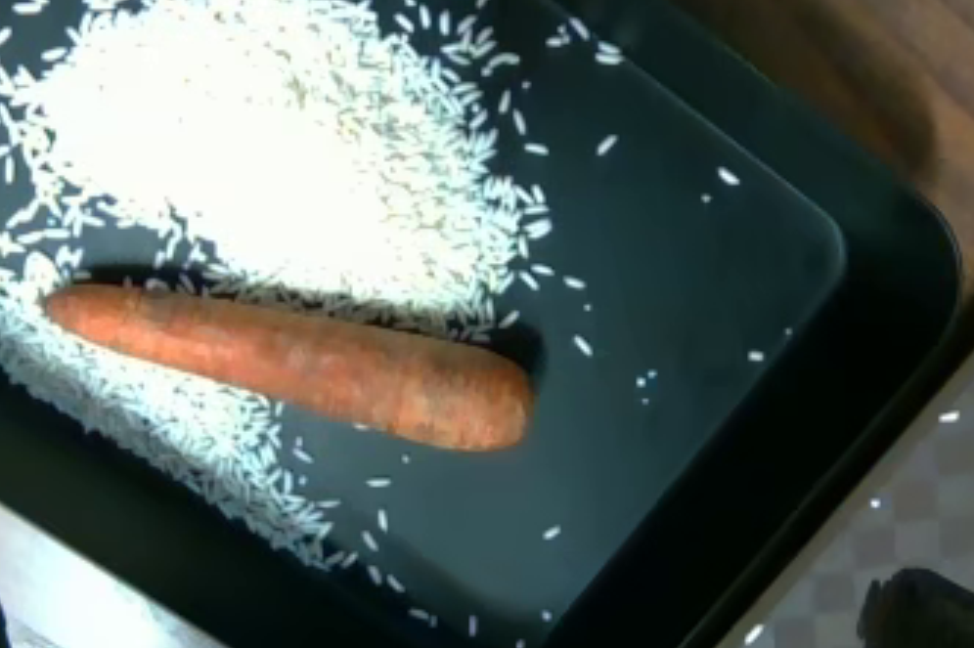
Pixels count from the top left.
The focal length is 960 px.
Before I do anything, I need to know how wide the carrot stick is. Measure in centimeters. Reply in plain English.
Side to side, the width of the carrot stick is about 2.2 cm.

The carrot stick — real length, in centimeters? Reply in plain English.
The longest visible dimension of the carrot stick is 12.8 cm.

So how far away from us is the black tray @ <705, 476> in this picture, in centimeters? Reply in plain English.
The camera is separated from the black tray @ <705, 476> by 26.5 cm.

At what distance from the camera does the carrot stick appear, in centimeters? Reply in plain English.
Seen from the camera, the carrot stick lies at a depth of 24.1 cm.

